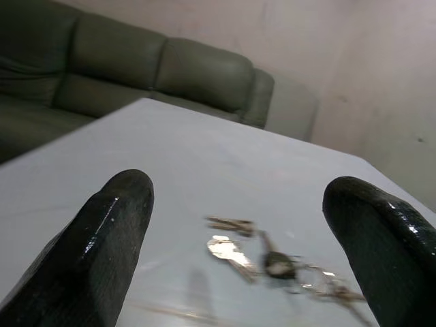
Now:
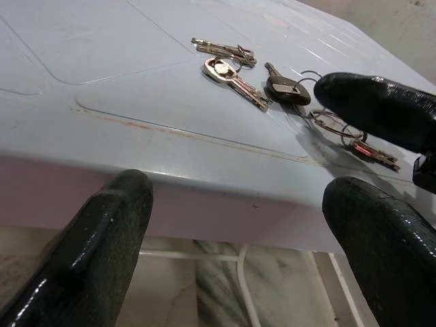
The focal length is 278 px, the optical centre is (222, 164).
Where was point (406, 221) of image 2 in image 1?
on the gripper
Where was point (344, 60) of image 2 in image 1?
hidden
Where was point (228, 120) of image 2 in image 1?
[218, 298]
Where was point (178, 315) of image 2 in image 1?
out of view
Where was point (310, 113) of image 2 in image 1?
[293, 282]
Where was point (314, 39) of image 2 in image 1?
[320, 189]
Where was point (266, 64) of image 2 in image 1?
[263, 232]
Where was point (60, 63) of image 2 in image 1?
hidden
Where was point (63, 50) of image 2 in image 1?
hidden
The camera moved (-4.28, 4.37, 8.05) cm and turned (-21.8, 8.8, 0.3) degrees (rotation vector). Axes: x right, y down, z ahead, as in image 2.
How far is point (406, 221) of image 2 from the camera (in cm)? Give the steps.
Same point in image 1: it moves with the camera, so can't triangulate
Estimated depth: about 6.7 cm
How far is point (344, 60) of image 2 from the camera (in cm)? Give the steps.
Same point in image 1: hidden, so can't triangulate
Estimated depth: about 38.4 cm
